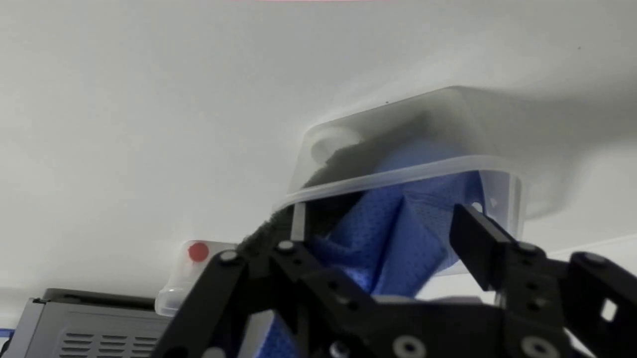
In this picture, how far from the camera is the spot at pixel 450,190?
17.8 cm
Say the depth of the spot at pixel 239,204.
30.2 cm
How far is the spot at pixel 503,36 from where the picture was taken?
16.3 cm
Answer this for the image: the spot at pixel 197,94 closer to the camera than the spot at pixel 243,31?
no
